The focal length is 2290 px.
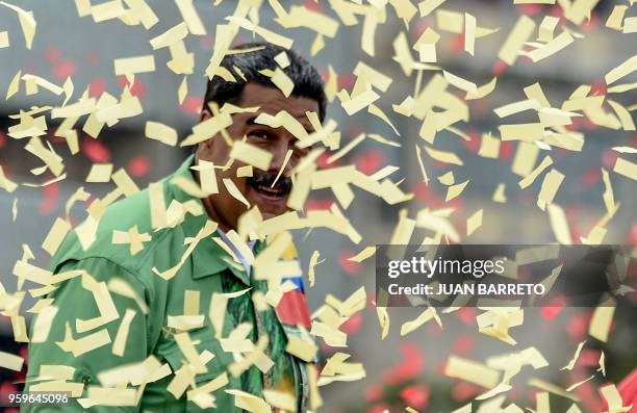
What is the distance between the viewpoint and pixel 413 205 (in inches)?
531

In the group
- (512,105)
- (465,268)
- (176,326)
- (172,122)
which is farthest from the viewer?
(172,122)

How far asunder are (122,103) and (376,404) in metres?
7.70

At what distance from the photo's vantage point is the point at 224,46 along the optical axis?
4285 mm

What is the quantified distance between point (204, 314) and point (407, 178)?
29.4 ft

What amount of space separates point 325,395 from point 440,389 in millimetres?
974

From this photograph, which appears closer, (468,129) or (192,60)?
(192,60)

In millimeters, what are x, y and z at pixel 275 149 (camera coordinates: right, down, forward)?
(-82, -108, 4328)

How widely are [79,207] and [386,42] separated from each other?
12.4ft

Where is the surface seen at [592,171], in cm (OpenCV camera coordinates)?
(175, -23, 1458)

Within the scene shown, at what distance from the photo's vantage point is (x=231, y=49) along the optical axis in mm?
4555

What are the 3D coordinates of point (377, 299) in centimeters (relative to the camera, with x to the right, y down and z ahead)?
(15, 24, 585)

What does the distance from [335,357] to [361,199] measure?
28.4ft

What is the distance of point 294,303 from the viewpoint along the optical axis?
16.1 ft

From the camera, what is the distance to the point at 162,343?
4113mm

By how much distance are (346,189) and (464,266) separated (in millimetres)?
4599

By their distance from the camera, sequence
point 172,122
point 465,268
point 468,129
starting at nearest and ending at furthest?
point 465,268, point 172,122, point 468,129

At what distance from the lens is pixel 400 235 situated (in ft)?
15.0

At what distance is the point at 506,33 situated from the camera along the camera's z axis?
15.0 metres

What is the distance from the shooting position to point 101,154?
11.2 meters

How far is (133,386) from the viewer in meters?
4.05

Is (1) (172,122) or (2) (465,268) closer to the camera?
(2) (465,268)

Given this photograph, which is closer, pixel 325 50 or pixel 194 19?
pixel 194 19
